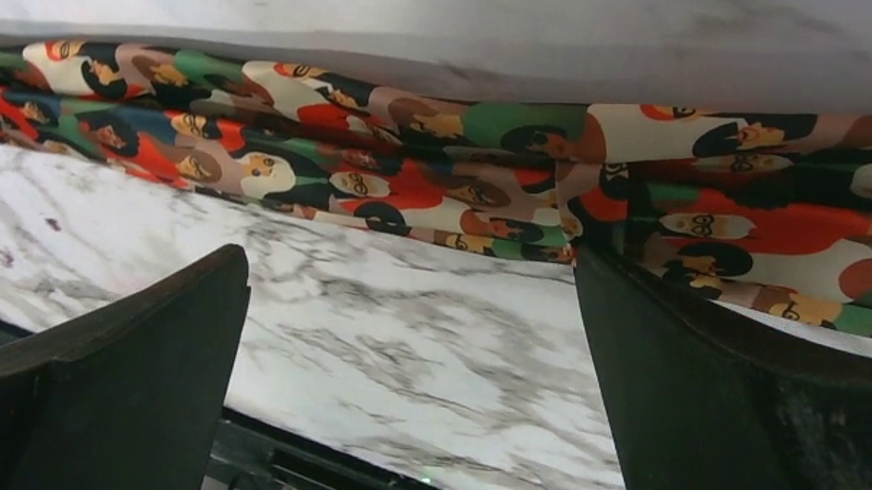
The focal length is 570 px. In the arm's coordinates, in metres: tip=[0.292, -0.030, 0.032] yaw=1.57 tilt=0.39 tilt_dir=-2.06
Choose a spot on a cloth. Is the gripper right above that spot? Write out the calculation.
Cloth: pixel (755, 211)
Where the gripper would land: (421, 235)
Offset right in the picture ≈ 0.074 m
Offset up in the picture ≈ 0.030 m
Picture right, in the arm's axes = (cos(yaw), sin(yaw)) = (cos(1.57), sin(1.57)) = (0.001, 1.000)
Picture up, in the arm's axes = (-sin(yaw), cos(yaw)) = (-1.000, 0.001)
Move = offset right · picture right + offset up · picture up = 0.074 · (0.001, 1.000) + 0.030 · (-1.000, 0.001) = (-0.030, 0.074) m
New position = tip + move = (0.292, -0.030) + (-0.030, 0.074) = (0.262, 0.044) m
Distance to move = √((-0.030)² + 0.074²) = 0.080 m
Lined up (within 0.02 m)? 0.080 ≥ 0.02, so no
